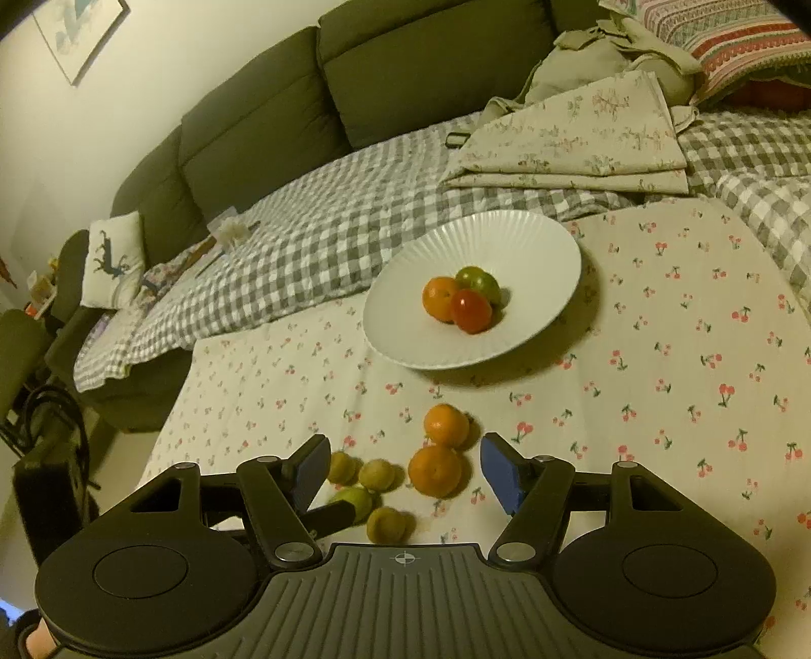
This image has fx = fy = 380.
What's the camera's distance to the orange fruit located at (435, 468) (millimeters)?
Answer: I'd say 243 millimeters.
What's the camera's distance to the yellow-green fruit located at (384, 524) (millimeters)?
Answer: I'd say 237 millimeters.
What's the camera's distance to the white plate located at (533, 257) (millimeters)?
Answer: I'd say 343 millimeters.
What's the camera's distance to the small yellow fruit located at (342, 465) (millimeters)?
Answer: I'd say 290 millimeters.
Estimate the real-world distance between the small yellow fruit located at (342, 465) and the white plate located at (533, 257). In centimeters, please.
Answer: Roughly 25.7 centimeters.
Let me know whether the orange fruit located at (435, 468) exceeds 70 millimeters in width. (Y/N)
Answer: N
